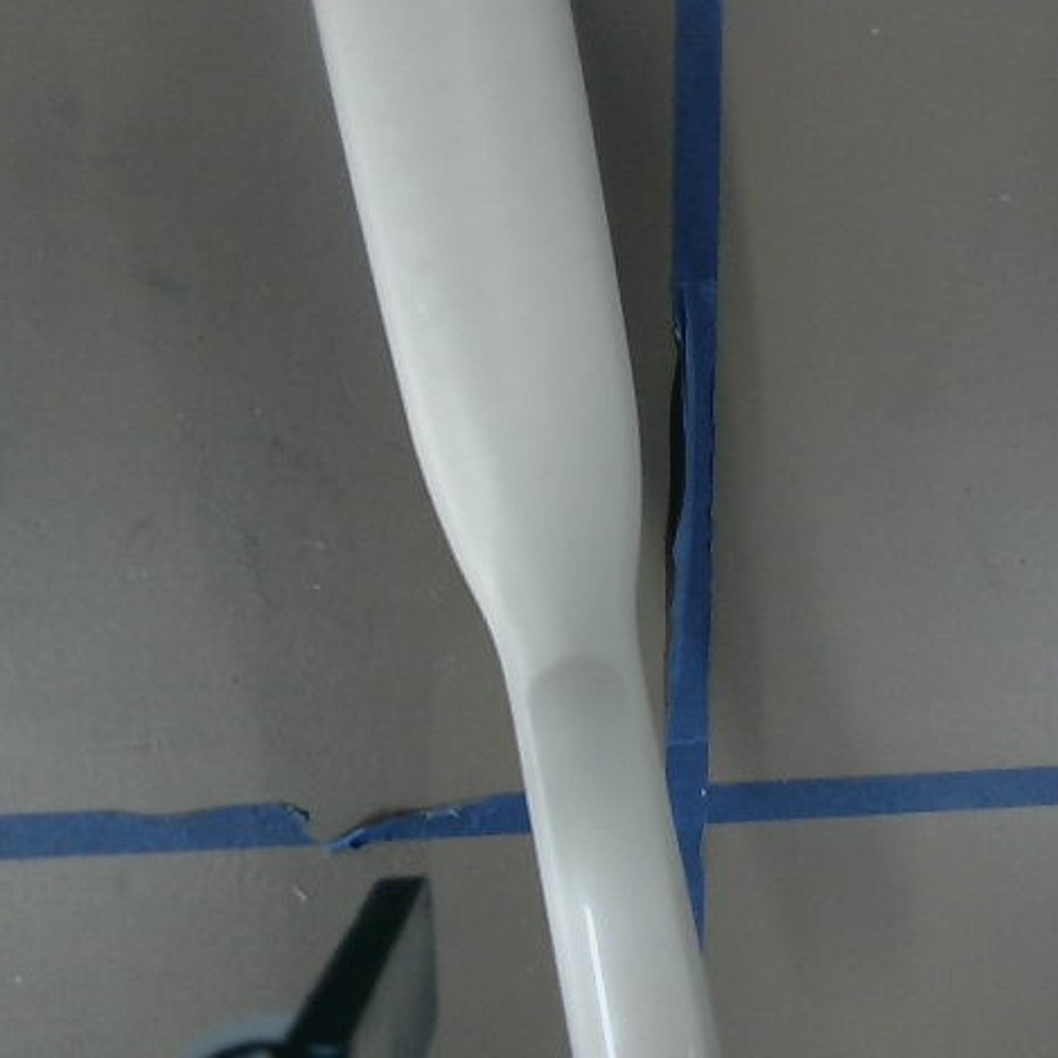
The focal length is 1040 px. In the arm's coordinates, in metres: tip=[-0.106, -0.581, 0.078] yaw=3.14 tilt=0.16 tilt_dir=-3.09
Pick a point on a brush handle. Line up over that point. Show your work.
Brush handle: at (508, 427)
Spot straight below the gripper: (667, 747)
Error right in the picture ~ -0.033 m
Error up in the picture ~ 0.073 m
Picture right, in the arm's axes = (cos(yaw), sin(yaw)) = (cos(3.14), sin(3.14)) = (-1.000, 0.002)
Picture up, in the arm's axes = (-sin(yaw), cos(yaw)) = (-0.002, -1.000)
Move = error right * picture right + error up * picture up = -0.033 * (-1.000, 0.002) + 0.073 * (-0.002, -1.000) = (0.033, -0.073) m
Goal = tip + move = (-0.106, -0.581) + (0.033, -0.073) = (-0.073, -0.654) m
Length of the move = sqrt(0.033**2 + (-0.073)**2) = 0.080 m
Lined up before moving (within 0.02 m)? 0.080 >= 0.02, so no
